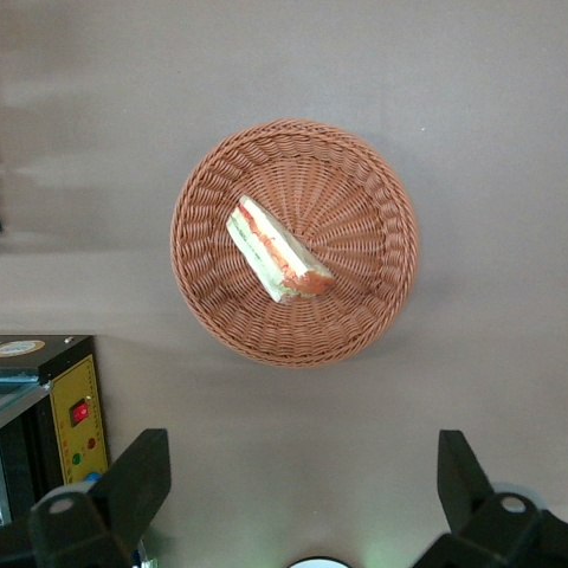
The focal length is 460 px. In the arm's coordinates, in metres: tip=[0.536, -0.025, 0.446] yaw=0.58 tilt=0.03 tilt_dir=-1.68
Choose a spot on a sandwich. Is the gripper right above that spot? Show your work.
Sandwich: pixel (286, 269)
Going straight down, the gripper lands at: (337, 266)
Error right in the image: about -0.050 m
Error up in the image: about 0.013 m
Image right, in the arm's axes = (cos(yaw), sin(yaw)) = (cos(0.58), sin(0.58)) = (0.836, 0.548)
Image up, in the arm's axes = (-sin(yaw), cos(yaw)) = (-0.548, 0.836)
Move = error right * image right + error up * image up = -0.050 * (0.836, 0.548) + 0.013 * (-0.548, 0.836) = (-0.049, -0.017) m
Goal = tip + move = (0.536, -0.025) + (-0.049, -0.017) = (0.487, -0.042) m
Length of the move = sqrt((-0.049)^2 + (-0.017)^2) = 0.052 m
Lined up (within 0.02 m)? 0.052 >= 0.02, so no
